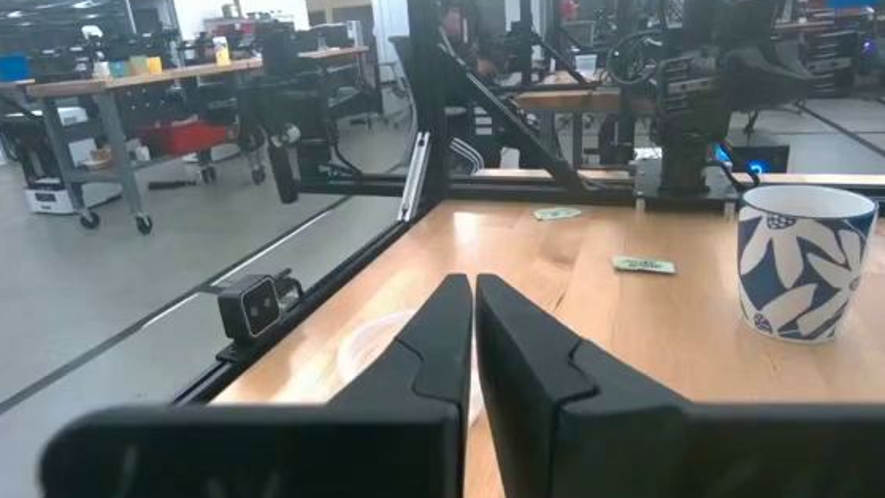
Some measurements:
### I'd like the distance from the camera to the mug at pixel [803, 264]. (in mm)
366 mm

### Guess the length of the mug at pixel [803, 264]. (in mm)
126 mm

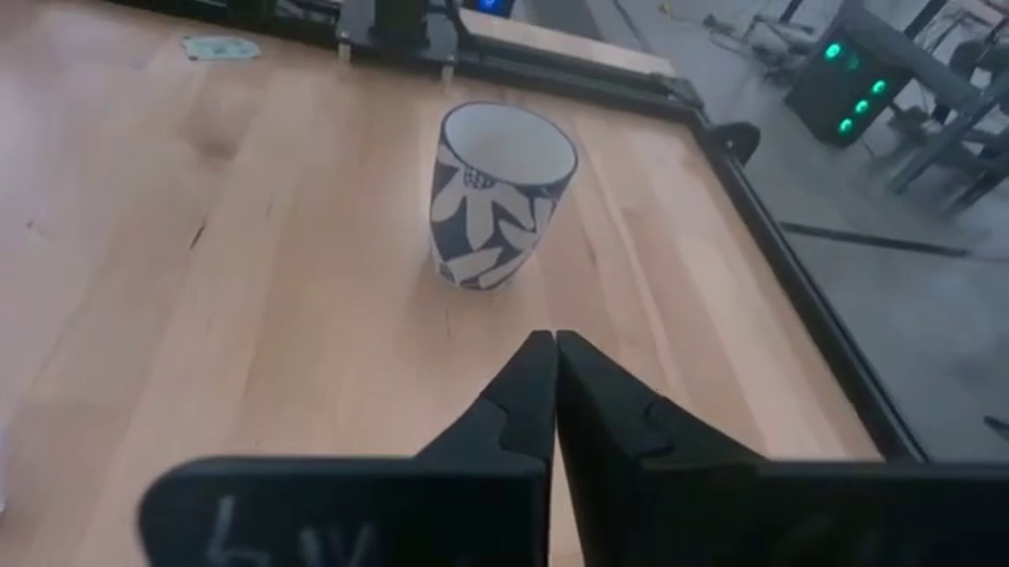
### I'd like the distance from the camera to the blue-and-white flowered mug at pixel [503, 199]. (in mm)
289 mm

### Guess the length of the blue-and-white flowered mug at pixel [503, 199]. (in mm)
124 mm

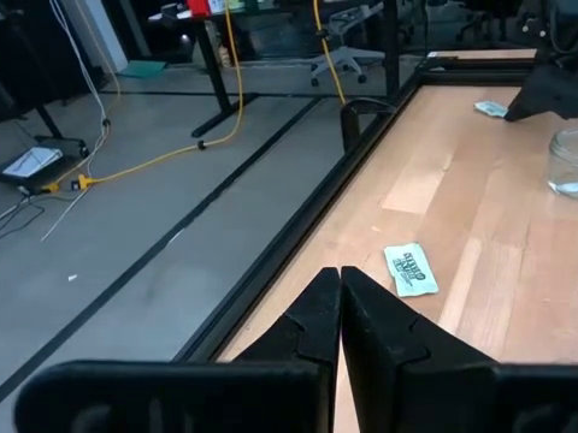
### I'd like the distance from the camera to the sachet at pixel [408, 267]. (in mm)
343 mm

